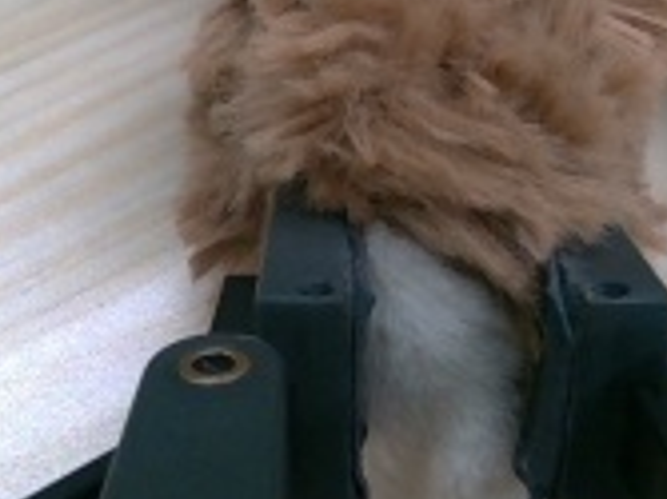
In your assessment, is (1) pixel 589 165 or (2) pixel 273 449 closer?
(2) pixel 273 449

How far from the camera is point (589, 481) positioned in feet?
0.258

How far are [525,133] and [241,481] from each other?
0.043 m

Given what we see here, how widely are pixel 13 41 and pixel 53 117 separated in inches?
0.85

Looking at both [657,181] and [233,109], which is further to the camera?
[657,181]

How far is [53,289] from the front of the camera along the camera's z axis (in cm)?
13.2

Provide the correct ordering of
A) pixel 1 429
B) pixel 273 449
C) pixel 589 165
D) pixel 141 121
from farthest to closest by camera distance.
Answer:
1. pixel 141 121
2. pixel 1 429
3. pixel 589 165
4. pixel 273 449

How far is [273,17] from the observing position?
0.085 meters

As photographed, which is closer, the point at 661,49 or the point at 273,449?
the point at 273,449

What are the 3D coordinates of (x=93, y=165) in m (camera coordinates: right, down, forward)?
(-0.040, -0.014, 0.146)

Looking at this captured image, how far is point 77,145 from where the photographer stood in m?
0.149

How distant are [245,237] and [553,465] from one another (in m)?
0.042

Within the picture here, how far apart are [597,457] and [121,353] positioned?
2.89 inches

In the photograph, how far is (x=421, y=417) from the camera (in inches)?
3.30

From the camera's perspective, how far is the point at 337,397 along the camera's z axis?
3.04 inches

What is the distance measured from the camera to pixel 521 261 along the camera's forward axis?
0.081 m

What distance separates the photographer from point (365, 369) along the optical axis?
84 mm

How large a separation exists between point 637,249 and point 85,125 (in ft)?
0.337

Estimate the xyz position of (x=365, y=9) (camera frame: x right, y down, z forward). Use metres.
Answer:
(0.003, -0.023, 0.083)

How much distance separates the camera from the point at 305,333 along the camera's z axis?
0.076 m

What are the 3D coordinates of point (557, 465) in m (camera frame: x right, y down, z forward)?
(0.020, 0.019, 0.079)

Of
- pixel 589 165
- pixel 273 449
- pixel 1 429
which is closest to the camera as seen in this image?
pixel 273 449

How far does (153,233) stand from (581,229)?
0.255ft
